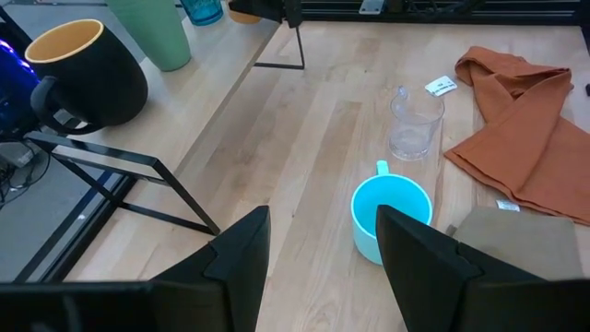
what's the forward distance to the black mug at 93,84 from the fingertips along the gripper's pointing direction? About 24.7 cm.
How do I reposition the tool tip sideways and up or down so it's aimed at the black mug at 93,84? Left by 24.0 cm, then up by 3.2 cm.
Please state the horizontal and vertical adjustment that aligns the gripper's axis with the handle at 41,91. Left by 28.1 cm, then up by 2.6 cm.
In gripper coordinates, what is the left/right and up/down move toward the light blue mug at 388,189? Right by 10.0 cm, then down by 9.1 cm.
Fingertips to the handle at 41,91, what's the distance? About 35.9 cm.
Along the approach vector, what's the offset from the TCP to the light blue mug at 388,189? About 23.6 cm.
